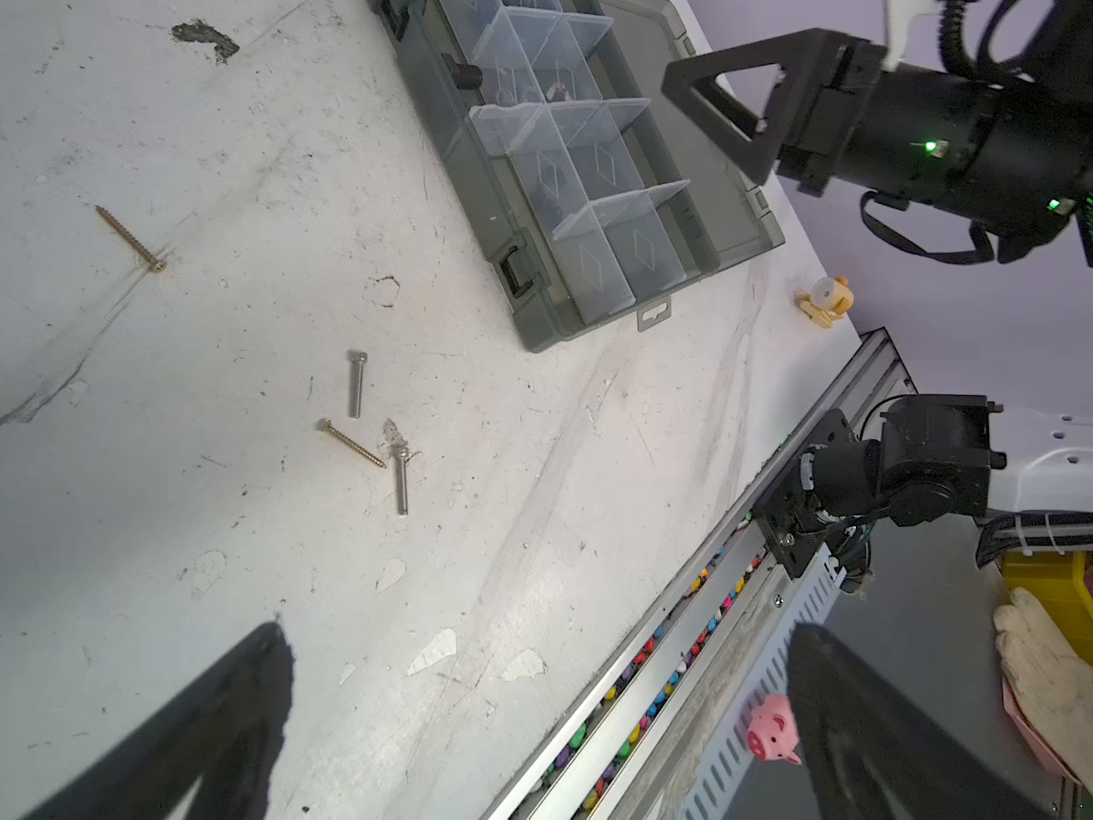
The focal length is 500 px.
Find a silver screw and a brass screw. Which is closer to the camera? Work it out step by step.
Silver screw: pixel (359, 356), depth ≈ 28.9 cm
Brass screw: pixel (156, 264), depth ≈ 24.9 cm
Depths: 24.9 < 28.9
Answer: brass screw
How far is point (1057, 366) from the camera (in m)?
0.59
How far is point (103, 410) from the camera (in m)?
0.22
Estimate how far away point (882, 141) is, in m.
0.25
